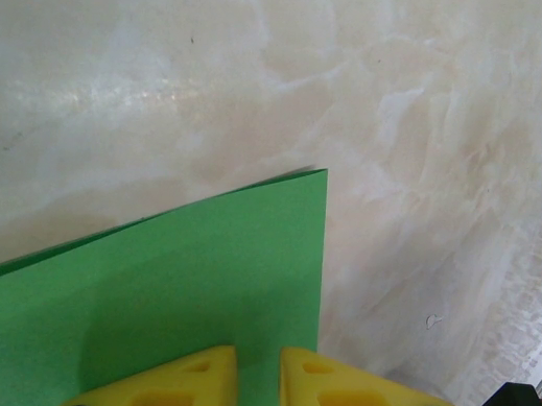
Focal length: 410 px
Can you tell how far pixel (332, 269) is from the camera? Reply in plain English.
The range from the camera to pixel (332, 269) is 11.0 cm.

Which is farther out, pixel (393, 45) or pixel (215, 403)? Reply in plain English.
Of pixel (393, 45) and pixel (215, 403), the one sitting further away is pixel (393, 45).

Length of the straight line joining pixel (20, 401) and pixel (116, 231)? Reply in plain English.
The distance separating pixel (20, 401) and pixel (116, 231) is roughly 3.0 cm.

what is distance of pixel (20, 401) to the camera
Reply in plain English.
The range from the camera to pixel (20, 401) is 6.0 cm.

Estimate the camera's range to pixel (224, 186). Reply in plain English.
In camera coordinates, pixel (224, 186) has a depth of 7.7 cm.

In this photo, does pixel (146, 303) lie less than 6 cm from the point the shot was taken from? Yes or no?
No.

